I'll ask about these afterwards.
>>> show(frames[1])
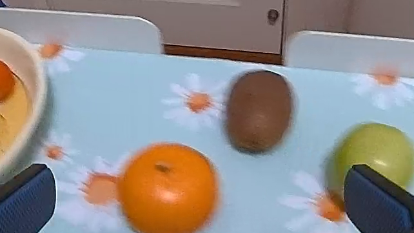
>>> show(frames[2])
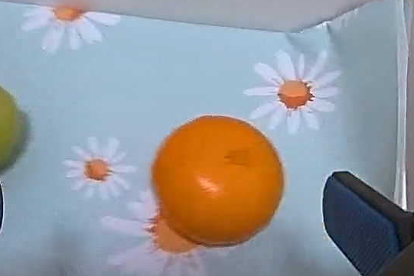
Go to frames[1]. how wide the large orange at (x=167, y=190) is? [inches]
2.4in
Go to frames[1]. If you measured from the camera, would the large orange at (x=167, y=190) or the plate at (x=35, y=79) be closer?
the large orange
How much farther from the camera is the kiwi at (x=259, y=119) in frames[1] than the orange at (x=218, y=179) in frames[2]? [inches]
3.4in
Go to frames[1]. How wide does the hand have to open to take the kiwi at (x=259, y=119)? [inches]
1.9in
